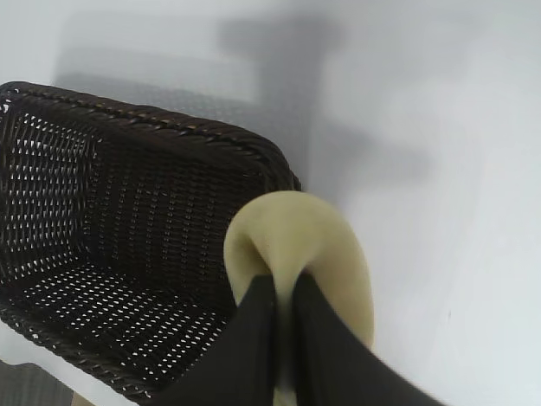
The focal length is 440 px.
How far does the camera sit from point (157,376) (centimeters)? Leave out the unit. 30.5
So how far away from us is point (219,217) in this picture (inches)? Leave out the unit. 14.9
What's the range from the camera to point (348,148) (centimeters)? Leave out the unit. 34.1
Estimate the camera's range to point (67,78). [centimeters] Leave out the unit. 45.7
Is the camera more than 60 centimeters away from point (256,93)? no
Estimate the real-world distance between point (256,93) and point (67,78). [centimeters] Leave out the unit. 21.6
